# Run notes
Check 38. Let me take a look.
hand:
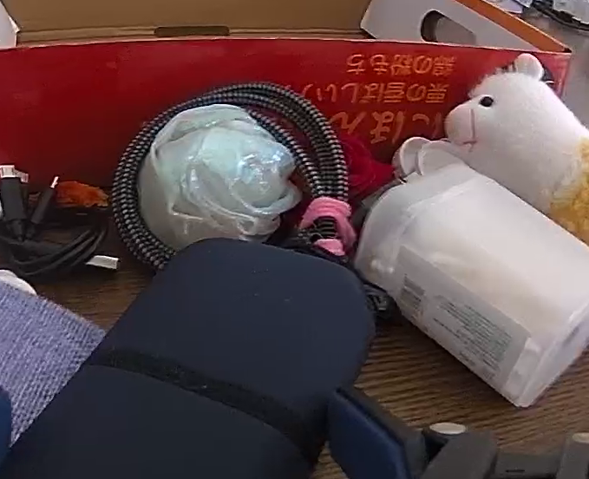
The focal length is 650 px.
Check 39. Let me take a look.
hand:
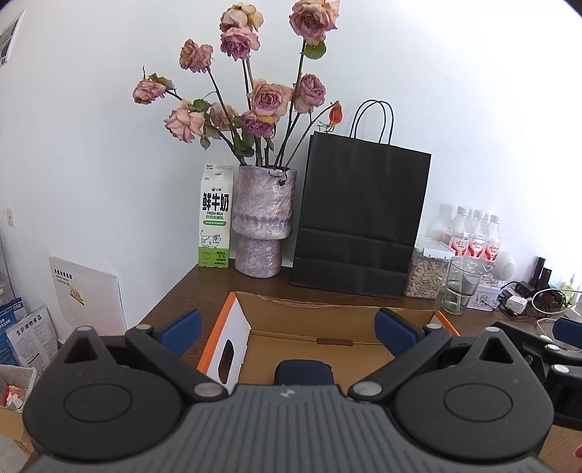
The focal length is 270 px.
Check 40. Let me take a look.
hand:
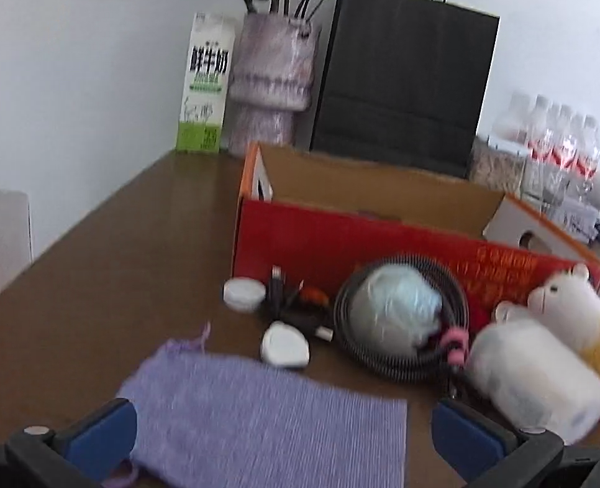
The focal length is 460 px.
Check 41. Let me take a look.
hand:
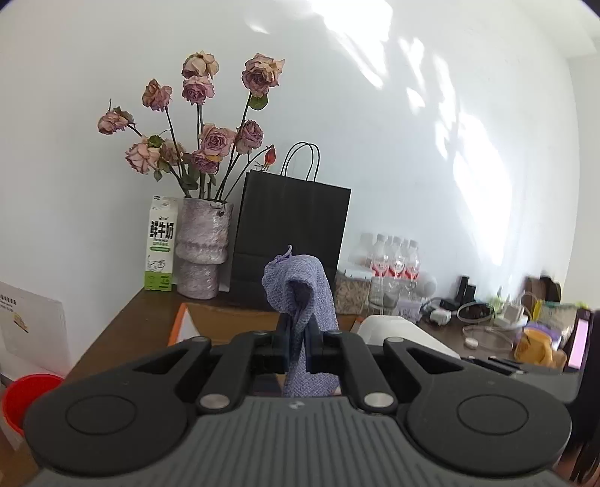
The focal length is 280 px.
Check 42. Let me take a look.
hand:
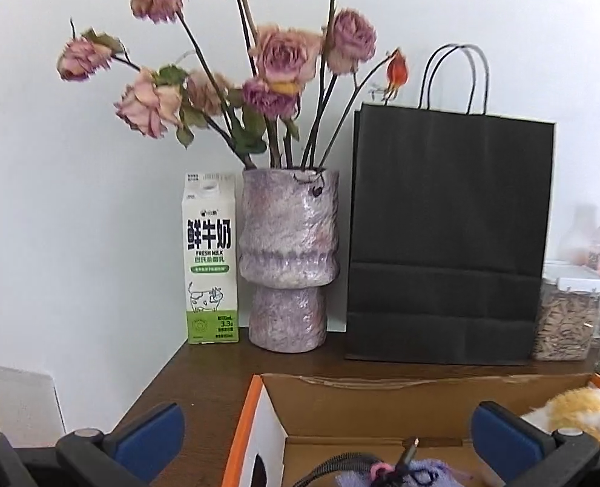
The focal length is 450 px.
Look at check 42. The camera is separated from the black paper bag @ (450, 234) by five hundred forty-five millimetres.
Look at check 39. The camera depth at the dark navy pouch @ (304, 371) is three hundred one millimetres.
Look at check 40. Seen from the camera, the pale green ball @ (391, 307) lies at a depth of two hundred sixty-six millimetres.
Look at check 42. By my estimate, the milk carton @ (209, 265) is six hundred millimetres from the camera.
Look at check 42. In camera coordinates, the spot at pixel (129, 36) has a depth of six hundred forty-five millimetres.
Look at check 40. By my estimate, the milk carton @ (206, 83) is seven hundred eight millimetres from the camera.
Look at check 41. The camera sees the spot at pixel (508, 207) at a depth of nine hundred thirty millimetres.
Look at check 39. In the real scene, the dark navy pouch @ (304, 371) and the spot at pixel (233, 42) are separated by four hundred seventy-one millimetres, point to point.
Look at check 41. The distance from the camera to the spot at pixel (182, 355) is eighty-two millimetres.
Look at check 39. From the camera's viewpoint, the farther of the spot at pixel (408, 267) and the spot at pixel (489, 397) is the spot at pixel (408, 267).
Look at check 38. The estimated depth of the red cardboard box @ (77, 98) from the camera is two hundred forty-seven millimetres.
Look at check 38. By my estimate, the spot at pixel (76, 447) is one hundred thirty-seven millimetres from the camera.
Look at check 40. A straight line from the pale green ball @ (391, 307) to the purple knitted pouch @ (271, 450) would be one hundred twelve millimetres long.
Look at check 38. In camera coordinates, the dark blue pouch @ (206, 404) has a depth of one hundred fifty-two millimetres.
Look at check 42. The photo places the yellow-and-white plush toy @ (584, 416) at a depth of two hundred fifty-seven millimetres.
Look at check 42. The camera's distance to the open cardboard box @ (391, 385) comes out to three hundred seventy-four millimetres.
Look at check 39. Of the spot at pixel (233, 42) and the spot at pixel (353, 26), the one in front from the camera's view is the spot at pixel (233, 42).
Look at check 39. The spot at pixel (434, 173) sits five hundred ninety-seven millimetres from the camera.
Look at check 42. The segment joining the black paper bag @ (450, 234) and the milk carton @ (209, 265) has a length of three hundred sixteen millimetres.
